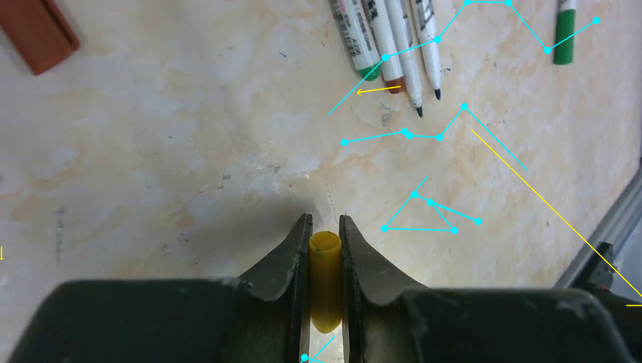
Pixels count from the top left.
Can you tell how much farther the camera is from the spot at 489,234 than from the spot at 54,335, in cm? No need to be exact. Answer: around 22 centimeters
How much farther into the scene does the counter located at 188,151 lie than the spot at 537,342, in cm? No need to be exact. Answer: around 9 centimeters
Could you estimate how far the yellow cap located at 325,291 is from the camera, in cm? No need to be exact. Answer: around 11 centimeters
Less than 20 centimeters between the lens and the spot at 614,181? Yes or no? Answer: no
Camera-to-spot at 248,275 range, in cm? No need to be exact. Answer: around 8 centimeters
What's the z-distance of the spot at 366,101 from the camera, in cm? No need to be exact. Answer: around 16 centimeters
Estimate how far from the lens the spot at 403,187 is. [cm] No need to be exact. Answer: around 19 centimeters
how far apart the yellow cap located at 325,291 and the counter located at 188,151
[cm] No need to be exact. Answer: around 7 centimeters
